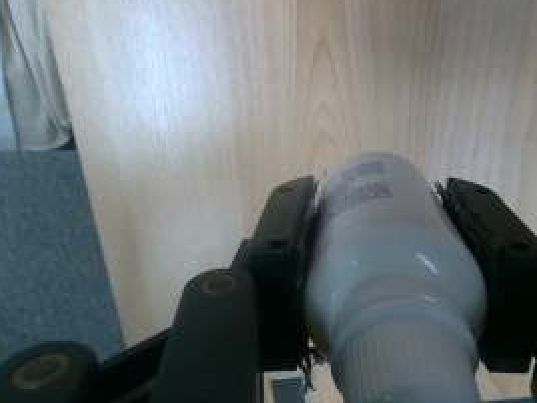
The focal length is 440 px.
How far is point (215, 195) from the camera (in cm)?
23.6
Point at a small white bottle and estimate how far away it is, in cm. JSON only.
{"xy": [393, 291], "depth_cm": 6.5}
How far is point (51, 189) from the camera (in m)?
0.79
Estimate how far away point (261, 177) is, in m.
0.23
